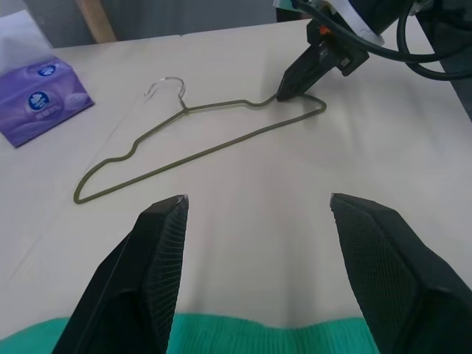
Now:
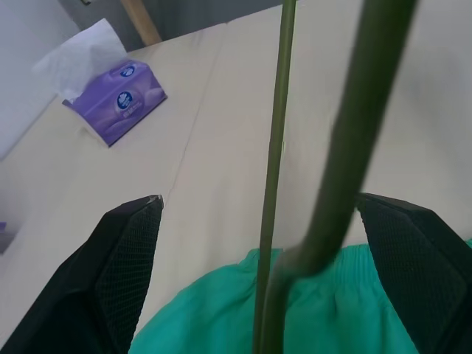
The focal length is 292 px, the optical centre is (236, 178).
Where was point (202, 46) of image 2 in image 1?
[148, 55]
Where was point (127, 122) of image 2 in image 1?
[41, 124]
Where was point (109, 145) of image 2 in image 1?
[16, 146]
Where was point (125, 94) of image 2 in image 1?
[39, 95]
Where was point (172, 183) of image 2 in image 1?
[61, 201]
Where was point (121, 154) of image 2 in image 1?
[25, 158]
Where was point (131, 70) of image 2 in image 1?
[51, 70]
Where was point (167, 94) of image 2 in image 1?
[94, 100]
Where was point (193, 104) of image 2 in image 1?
[115, 116]
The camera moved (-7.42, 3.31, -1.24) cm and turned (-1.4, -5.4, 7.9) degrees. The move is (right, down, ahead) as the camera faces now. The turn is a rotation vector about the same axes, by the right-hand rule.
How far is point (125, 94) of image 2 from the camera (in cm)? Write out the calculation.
Same point in image 1: (39, 95)
Lens distortion: small
Corrected for the turn = (39, 95) rotated by (1.4, 5.4, -7.9) degrees = (66, 117)
Shift in x = 66 - 125 = -59 px
Pixels from centre = 66 - 236 = -170 px
Depth = (focal length * move right - pixels from centre * move ahead) / shift = (292 * (-7.42) - (-170) * (-1.24)) / (-59) = (-2166.64 - 210.8) / (-59) = -2377.44 / (-59) = 40.3 cm
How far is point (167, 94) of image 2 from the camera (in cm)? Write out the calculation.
Same point in image 1: (94, 100)
Lens distortion: small
Corrected for the turn = (94, 100) rotated by (1.4, 5.4, -7.9) degrees = (116, 113)
Shift in x = 116 - 167 = -51 px
Pixels from centre = 116 - 236 = -120 px
Depth = (focal length * move right - pixels from centre * move ahead) / shift = (292 * (-7.42) - (-120) * (-1.24)) / (-51) = (-2166.64 - 148.8) / (-51) = -2315.44 / (-51) = 45.4 cm
